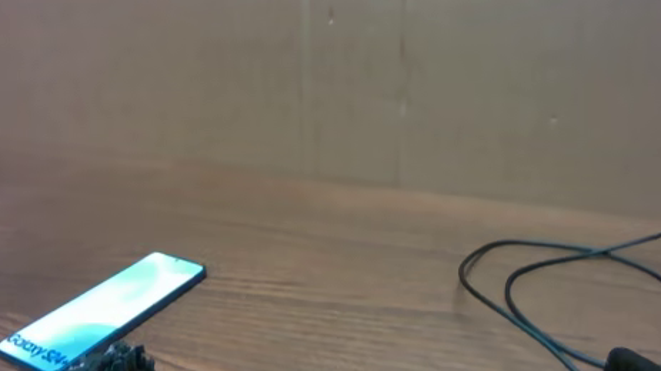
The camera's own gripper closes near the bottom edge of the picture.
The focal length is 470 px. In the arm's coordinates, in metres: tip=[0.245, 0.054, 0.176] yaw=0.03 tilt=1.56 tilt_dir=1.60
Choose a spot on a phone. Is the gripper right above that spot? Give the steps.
Phone: pixel (89, 323)
Going straight down, the gripper lands: below the image
Error right in the image: about -0.239 m
Error up in the image: about 0.231 m
Image right, in the arm's axes = (cos(yaw), sin(yaw)) = (cos(0.03), sin(0.03)) = (1.000, 0.030)
Image up, in the arm's axes = (-sin(yaw), cos(yaw)) = (-0.030, 1.000)
Move = error right * image right + error up * image up = -0.239 * (1.000, 0.030) + 0.231 * (-0.030, 1.000) = (-0.246, 0.224) m
Target = tip + move = (0.245, 0.054) + (-0.246, 0.224) = (-0.001, 0.278) m
Distance to move = sqrt((-0.246)^2 + 0.224^2) = 0.333 m
Lined up (within 0.02 m)? 0.333 >= 0.02, so no
